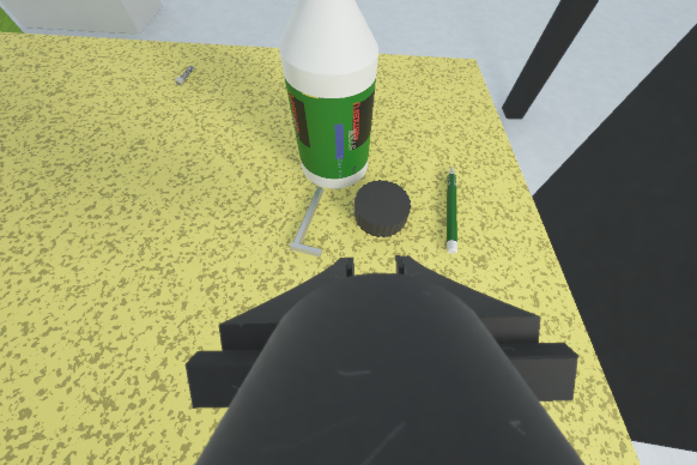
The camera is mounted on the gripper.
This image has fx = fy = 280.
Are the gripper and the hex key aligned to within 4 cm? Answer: no
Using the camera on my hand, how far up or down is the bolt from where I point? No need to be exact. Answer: up: 16 cm
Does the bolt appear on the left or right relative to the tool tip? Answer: left
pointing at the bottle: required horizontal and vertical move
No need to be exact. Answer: left: 3 cm / up: 11 cm
